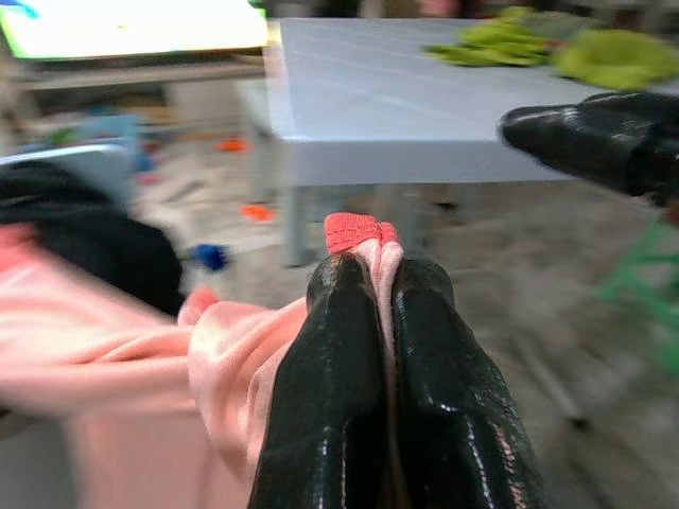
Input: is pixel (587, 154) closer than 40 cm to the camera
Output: yep
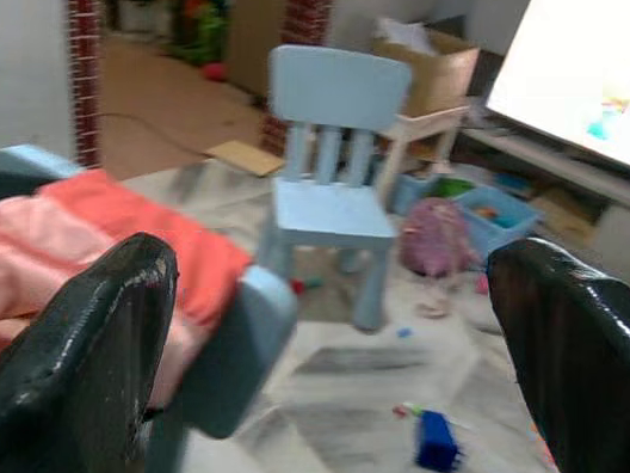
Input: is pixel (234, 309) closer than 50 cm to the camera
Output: yep
